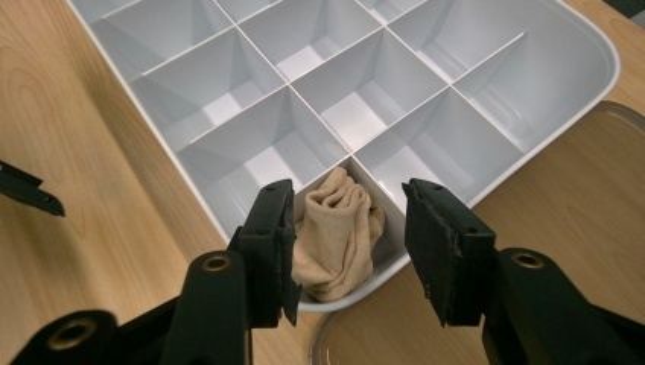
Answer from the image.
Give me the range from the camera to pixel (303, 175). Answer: 24.1 centimetres
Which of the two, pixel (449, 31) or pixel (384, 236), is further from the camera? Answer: pixel (449, 31)
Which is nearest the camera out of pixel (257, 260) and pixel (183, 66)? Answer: pixel (257, 260)
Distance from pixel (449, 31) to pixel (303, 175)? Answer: 17.1 centimetres
